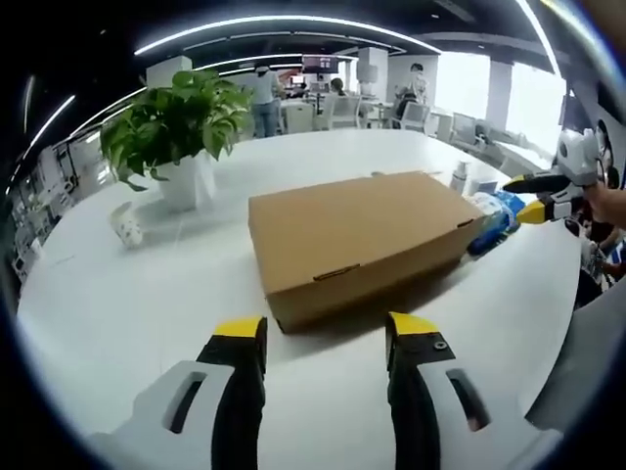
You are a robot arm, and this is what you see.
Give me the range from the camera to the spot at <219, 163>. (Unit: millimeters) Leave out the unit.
657

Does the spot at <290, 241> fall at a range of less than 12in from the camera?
Yes

